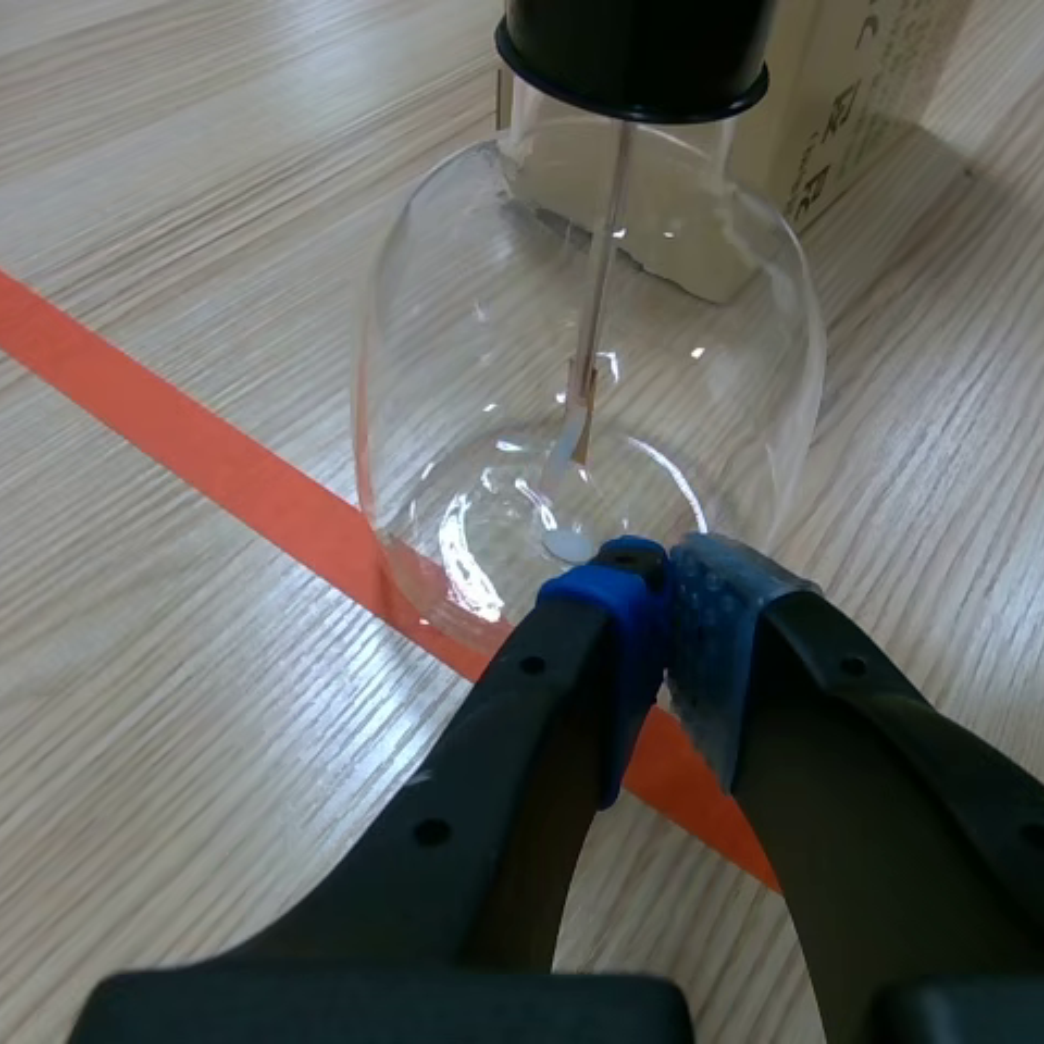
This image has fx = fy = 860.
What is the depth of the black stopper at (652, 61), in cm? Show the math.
Physical size: about 3.5 cm
Endpoints: (507, 61), (762, 61)
Apparent size = 762 - 507 = 255 px
Depth = focal length * physical size / apparent size = 860 * 3.5 / 255 = 11.8 cm
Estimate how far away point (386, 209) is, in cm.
28.7
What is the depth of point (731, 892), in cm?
16.6
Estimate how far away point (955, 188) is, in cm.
33.8
